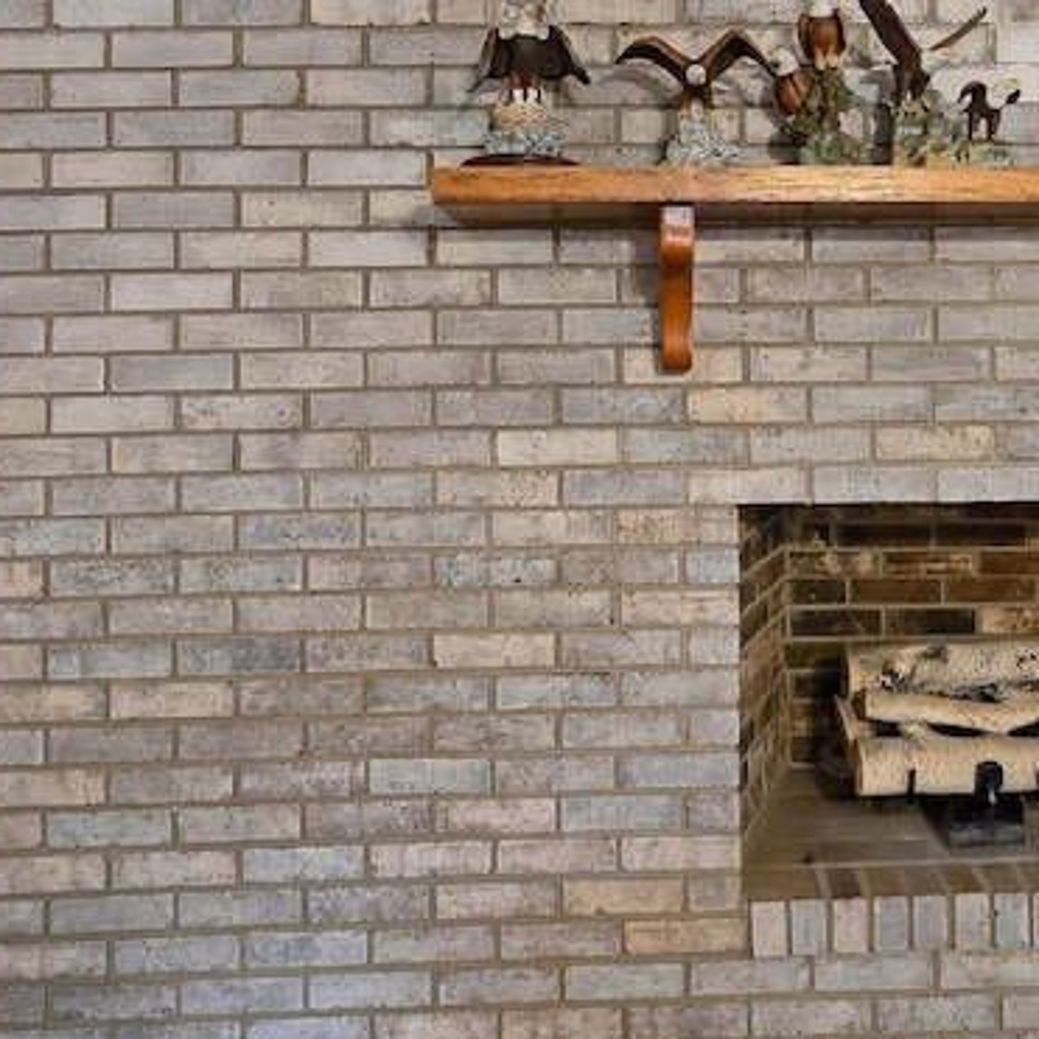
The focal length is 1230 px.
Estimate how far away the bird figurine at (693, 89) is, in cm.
197.5
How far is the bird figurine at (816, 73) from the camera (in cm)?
200.2
